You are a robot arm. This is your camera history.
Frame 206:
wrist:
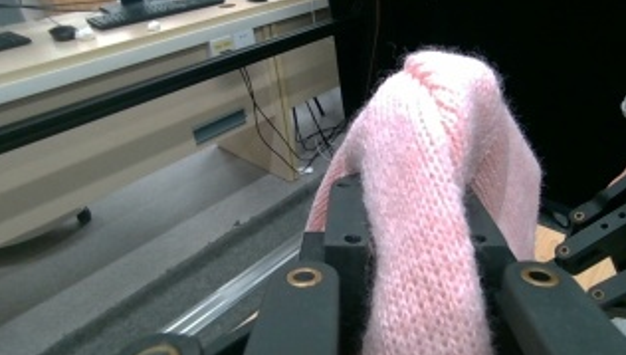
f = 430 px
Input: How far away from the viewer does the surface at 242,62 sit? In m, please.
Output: Estimated at 1.1 m.
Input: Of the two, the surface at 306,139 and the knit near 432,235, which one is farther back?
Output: I think the surface at 306,139.
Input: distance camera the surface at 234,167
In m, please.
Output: About 2.0 m.
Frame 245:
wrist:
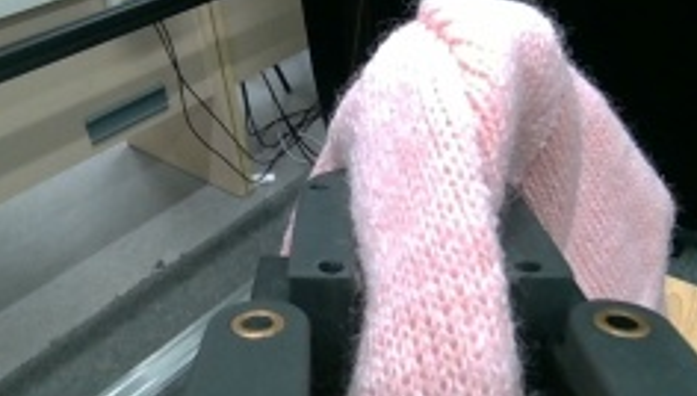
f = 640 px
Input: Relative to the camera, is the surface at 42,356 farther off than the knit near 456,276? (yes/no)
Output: Yes
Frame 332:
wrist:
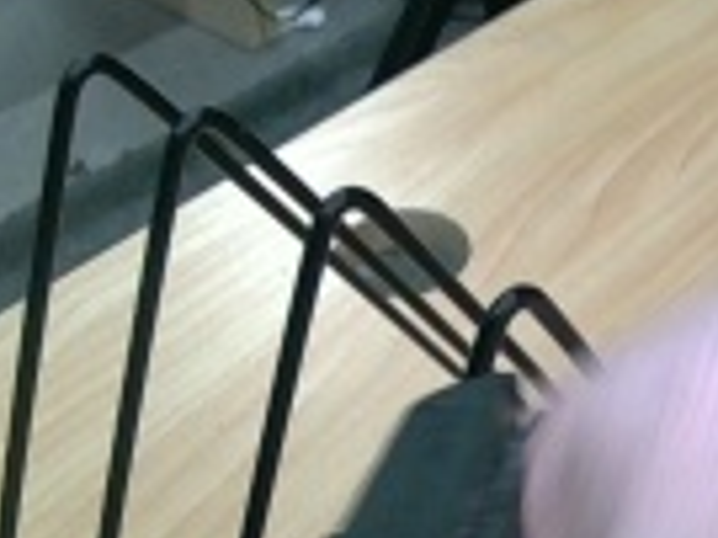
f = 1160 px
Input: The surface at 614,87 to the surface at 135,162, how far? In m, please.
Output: It comes to 1.1 m.
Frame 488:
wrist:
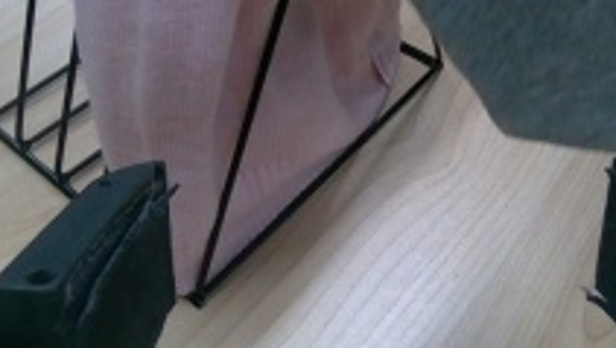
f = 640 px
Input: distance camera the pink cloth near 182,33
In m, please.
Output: I'd estimate 0.2 m.
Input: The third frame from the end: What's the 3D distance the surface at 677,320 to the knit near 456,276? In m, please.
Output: 0.5 m
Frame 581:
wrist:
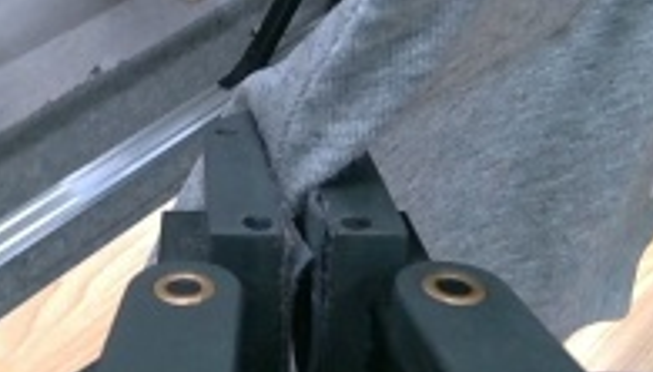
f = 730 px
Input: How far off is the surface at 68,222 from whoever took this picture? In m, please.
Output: The surface at 68,222 sits about 1.2 m away.
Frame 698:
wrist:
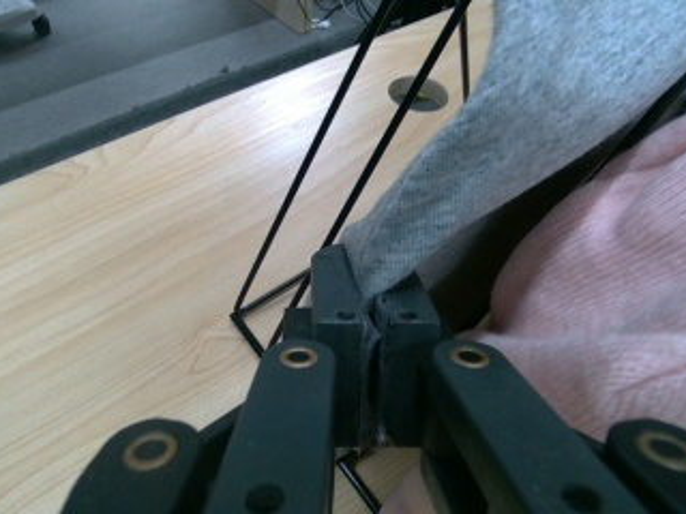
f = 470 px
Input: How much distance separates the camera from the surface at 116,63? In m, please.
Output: 1.4 m.
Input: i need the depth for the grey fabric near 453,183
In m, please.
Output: Roughly 0.1 m.
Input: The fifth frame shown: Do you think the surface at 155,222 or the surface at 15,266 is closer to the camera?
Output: The surface at 155,222 is closer to the camera.
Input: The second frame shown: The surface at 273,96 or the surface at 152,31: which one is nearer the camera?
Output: The surface at 152,31, it seems.
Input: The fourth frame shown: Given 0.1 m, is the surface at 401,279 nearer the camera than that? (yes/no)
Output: No
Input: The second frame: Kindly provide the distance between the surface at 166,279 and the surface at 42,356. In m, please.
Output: 0.3 m or so.
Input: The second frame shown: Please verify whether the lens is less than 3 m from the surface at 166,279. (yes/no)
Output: Yes
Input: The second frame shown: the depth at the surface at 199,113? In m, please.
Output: The camera is 1.7 m from the surface at 199,113.
